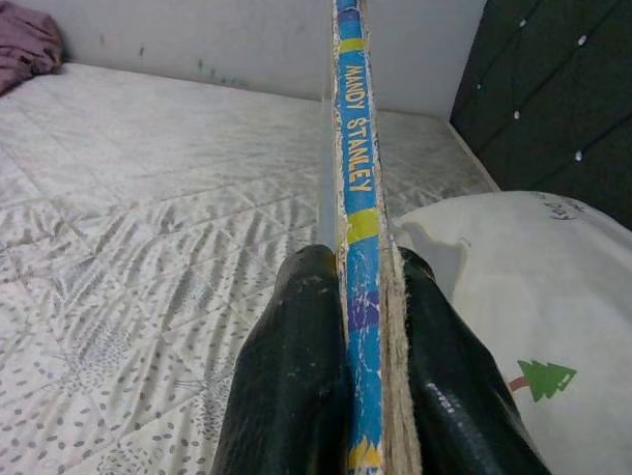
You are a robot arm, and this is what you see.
Q: Which lies at the greater depth: pixel (190, 142) or pixel (522, 295)?
A: Pixel (190, 142)
Q: Which lies at the greater depth: pixel (541, 441) or pixel (572, 333)?
A: Pixel (572, 333)
Q: Which lies at the greater depth: pixel (548, 71) or pixel (223, 290)?
A: Pixel (548, 71)
Q: Under 200 millimeters from the camera, pixel (545, 421)?
A: No
